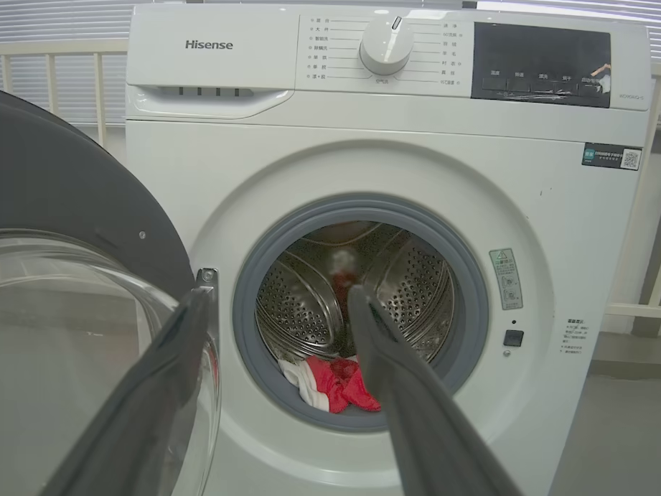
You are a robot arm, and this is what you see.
The front-to-back separation from the surface at column 507, row 324 back to the clothes located at column 333, row 385 is 0.071 m.
From where the picture was taken, the surface at column 233, row 156 is about 0.406 m away.
Of the two, the surface at column 640, row 362 and the surface at column 293, row 431, the one nearest the camera is the surface at column 293, row 431.
The surface at column 558, row 221 appears at a camera distance of 0.425 m.
The estimated depth of the surface at column 174, row 82 from the camera is 0.392 m.
